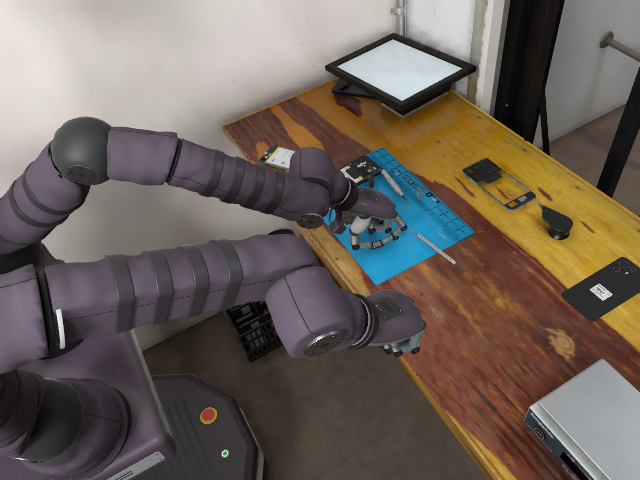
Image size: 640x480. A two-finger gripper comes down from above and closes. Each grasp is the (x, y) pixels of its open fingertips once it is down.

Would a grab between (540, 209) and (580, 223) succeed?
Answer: No

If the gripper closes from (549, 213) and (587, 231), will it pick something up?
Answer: No

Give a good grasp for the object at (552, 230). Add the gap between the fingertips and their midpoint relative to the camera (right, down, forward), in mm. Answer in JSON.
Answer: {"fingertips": [[534, 219], [574, 233]], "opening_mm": 82, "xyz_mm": [482, -28, 1095]}

